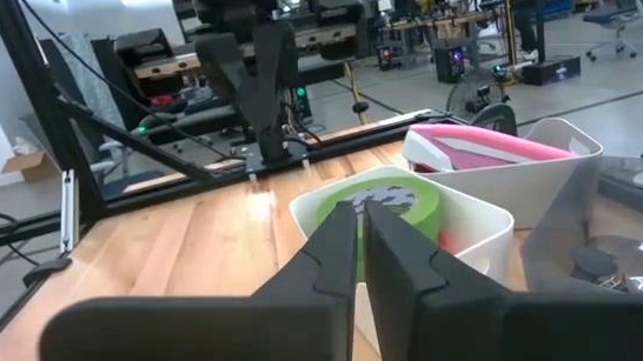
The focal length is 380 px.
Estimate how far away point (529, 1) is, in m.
3.84
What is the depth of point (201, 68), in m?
0.29
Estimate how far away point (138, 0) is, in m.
4.11
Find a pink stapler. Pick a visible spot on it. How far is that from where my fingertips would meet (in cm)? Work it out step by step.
Where the fingertips would meet: at (360, 216), depth: about 10.9 cm
Pink stapler: at (445, 147), depth: about 43.2 cm
Forward = object depth - fingertip depth = 43.2 - 10.9 = 32.3 cm
Right of the fingertips: about 12.8 cm
Down from the fingertips: about -2.3 cm
Straight-line distance = sqrt(forward^2 + right^2 + down^2) = sqrt(32.3^2 + 12.8^2 + (-2.3)^2) = 34.8 cm
